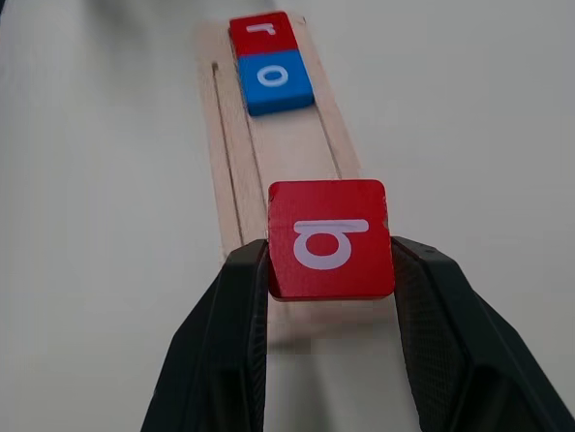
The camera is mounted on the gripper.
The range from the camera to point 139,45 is 20.6 cm.
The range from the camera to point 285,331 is 13.1 cm.
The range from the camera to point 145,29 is 21.2 cm.
